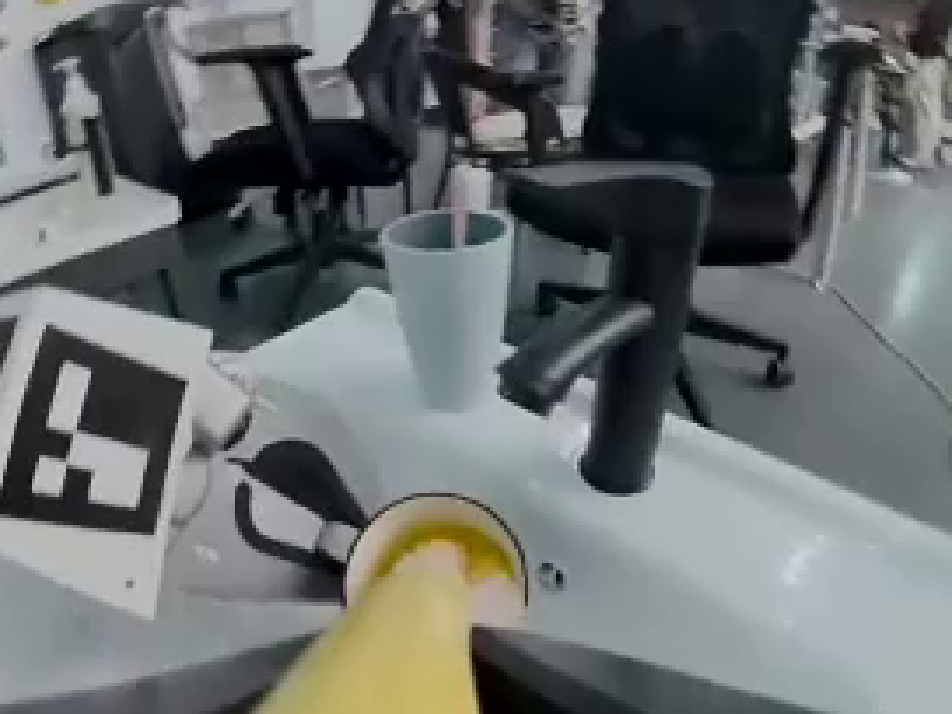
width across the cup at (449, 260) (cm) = 6.6
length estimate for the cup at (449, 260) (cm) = 12.8
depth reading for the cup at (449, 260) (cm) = 28.5
